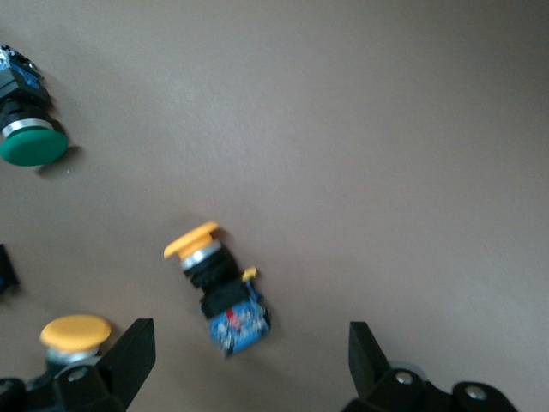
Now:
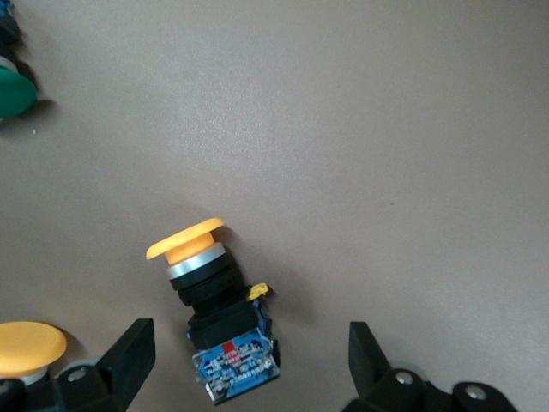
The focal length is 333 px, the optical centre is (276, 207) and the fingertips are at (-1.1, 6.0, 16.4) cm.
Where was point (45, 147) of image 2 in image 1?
[77, 182]
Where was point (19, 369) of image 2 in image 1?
[78, 347]
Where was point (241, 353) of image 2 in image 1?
[239, 317]
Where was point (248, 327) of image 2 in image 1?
[243, 298]
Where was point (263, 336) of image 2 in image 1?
[255, 303]
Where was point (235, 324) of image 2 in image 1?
[233, 298]
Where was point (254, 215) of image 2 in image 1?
[241, 217]
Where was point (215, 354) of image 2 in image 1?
[221, 319]
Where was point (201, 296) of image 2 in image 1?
[206, 280]
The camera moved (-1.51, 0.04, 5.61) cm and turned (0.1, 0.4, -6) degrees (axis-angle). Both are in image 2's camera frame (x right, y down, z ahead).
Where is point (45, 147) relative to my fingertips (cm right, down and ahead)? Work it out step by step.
In image 1: (77, 182)
Lens distortion: small
Corrected for the turn = (77, 182) rotated by (-0.1, -0.4, 6) degrees = (78, 162)
Shift in x = 78 − 45 = 33 px
Pixels from centre = 78 − 276 = -198 px
Depth = (focal length × move right − pixels from centre × move ahead) / shift = (333 × (-1.51) − (-198) × 5.61) / 33 = (-502.83 − (-1110.78)) / 33 = 607.95 / 33 = 18.4 cm
Right of the camera ≈ -13.0 cm
Down from the camera ≈ -3.4 cm
From the fingertips = (right, down, depth) − fingertips = (-13.0, -3.4, 18.4) − (-1.1, 6.0, 16.4) = (-11.9, -9.4, 2.0) cm
Would the fingertips close on that exact spot? no
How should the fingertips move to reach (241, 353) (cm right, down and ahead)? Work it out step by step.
In image 1: (239, 317)
Lens distortion: small
Corrected for the turn = (239, 317) rotated by (-0.1, -0.4, 6) degrees = (225, 313)
Shift in y = 313 − 353 = -40 px
Pixels from centre = 313 − 207 = 106 px
Depth = (focal length × move down − pixels from centre × move ahead) / shift = (333 × 0.04 − 106 × 5.61) / (-40) = (13.32 − 594.66) / (-40) = -581.34 / (-40) = 14.5 cm
Right of the camera = (x − centre x) × depth / focal length = (241 − 276) × 14.5 / 333 = -1.5 cm
Down from the camera = (y − centre y) × depth / focal length = (353 − 207) × 14.5 / 333 = 6.4 cm
From the fingertips = (right, down, depth) − fingertips = (-1.5, 6.4, 14.5) − (-1.1, 6.0, 16.4) = (-0.4, 0.4, -1.9) cm
Would the fingertips close on that exact spot? yes
